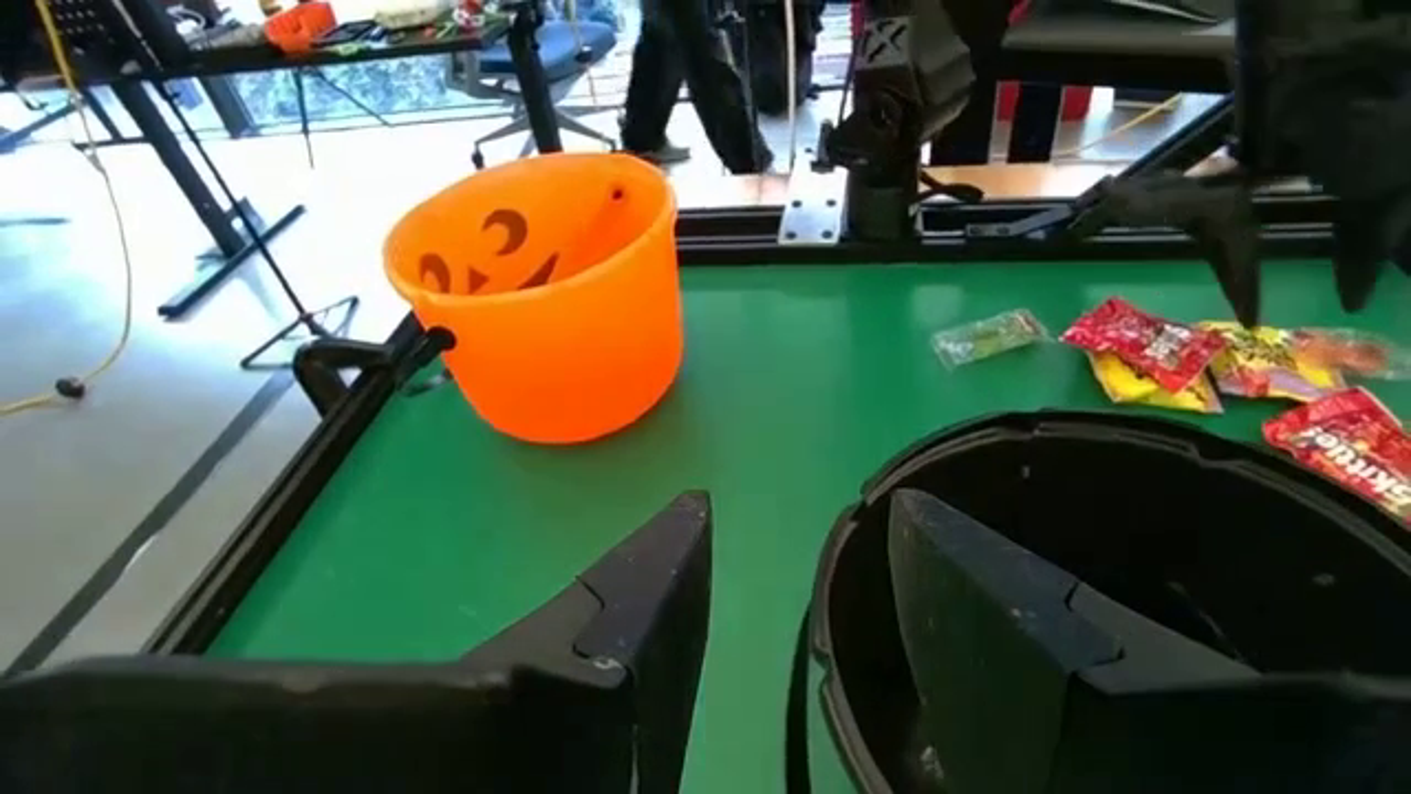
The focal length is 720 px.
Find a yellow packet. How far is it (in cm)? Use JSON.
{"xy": [1129, 387], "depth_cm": 42.1}
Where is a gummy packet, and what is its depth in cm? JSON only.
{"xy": [966, 342], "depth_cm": 48.4}
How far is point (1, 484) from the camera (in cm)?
179.2
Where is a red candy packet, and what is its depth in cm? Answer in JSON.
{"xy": [1169, 349], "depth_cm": 43.1}
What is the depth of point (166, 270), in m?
2.526
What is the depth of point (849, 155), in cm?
53.4
